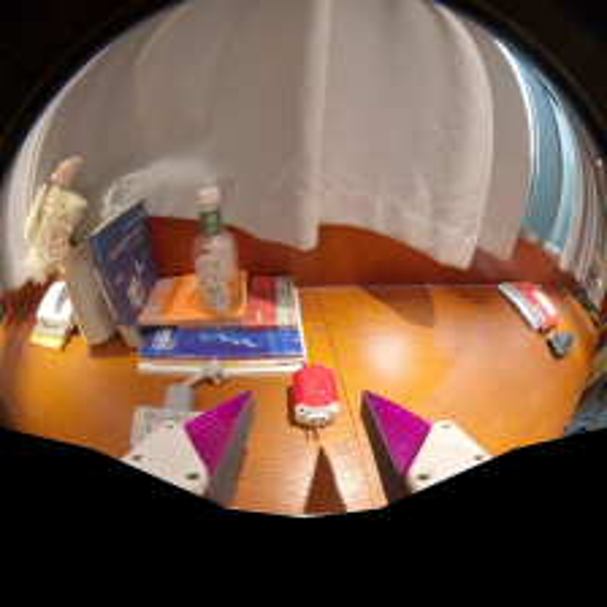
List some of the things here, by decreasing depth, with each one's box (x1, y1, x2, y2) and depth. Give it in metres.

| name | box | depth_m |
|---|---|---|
| orange book | [138, 271, 247, 328] | 0.404 |
| blue book | [138, 328, 306, 363] | 0.358 |
| glass bottle | [192, 187, 241, 317] | 0.310 |
| blue book | [87, 201, 160, 347] | 0.298 |
| red plug adapter | [293, 366, 339, 436] | 0.275 |

